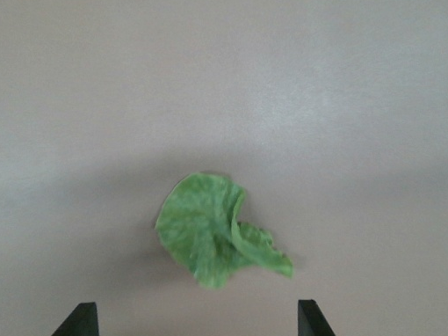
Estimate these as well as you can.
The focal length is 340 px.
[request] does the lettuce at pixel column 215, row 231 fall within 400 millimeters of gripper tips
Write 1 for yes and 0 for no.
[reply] 1
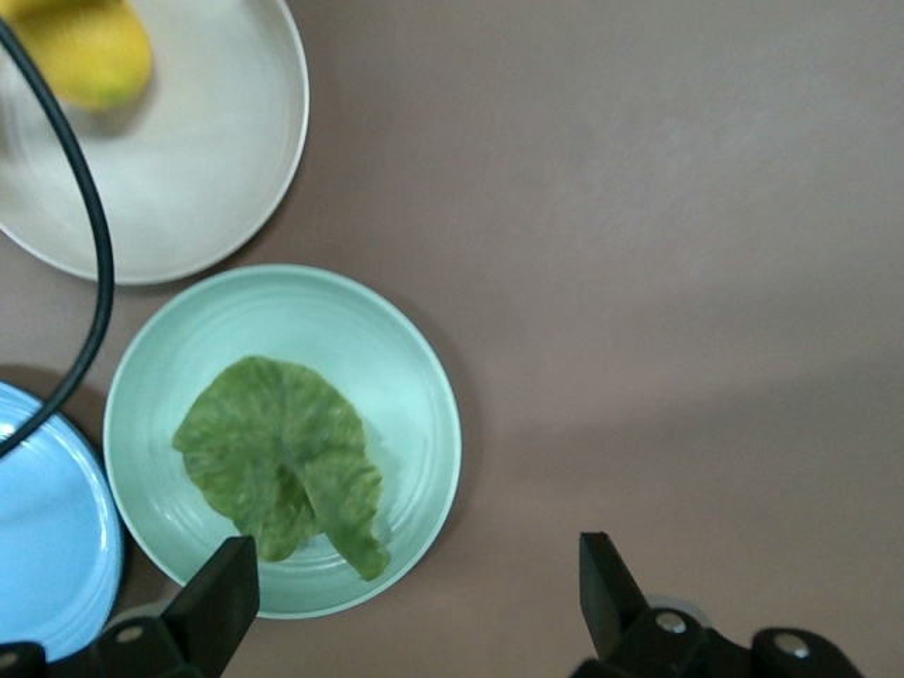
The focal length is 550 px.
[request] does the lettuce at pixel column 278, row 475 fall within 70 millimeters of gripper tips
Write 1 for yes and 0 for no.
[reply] 0
